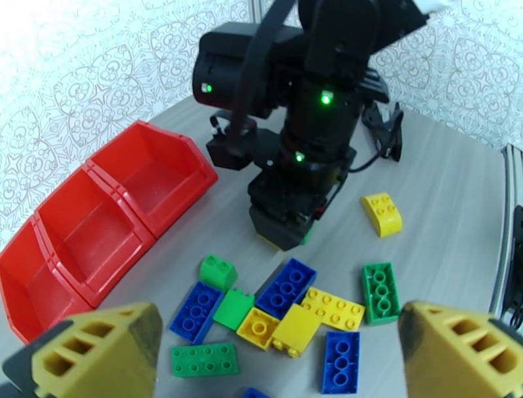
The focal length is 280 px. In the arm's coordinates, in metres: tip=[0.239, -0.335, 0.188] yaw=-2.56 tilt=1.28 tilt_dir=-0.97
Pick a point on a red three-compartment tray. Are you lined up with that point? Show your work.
Red three-compartment tray: pixel (98, 216)
Where the gripper would land if lowered vertically: (286, 376)
Error right in the picture ≈ -0.289 m
Error up in the picture ≈ 0.202 m
Picture right, in the arm's axes = (cos(yaw), sin(yaw)) = (cos(-2.56), sin(-2.56)) = (-0.836, -0.549)
Picture up, in the arm's axes = (-sin(yaw), cos(yaw)) = (0.549, -0.836)
Move = error right * picture right + error up * picture up = -0.289 * (-0.836, -0.549) + 0.202 * (0.549, -0.836) = (0.353, -0.010) m
New position = tip + move = (0.239, -0.335) + (0.353, -0.010) = (0.592, -0.345) m
Length of the move = sqrt(0.353^2 + (-0.010)^2) = 0.353 m
Lined up (within 0.02 m)? 0.353 >= 0.02, so no
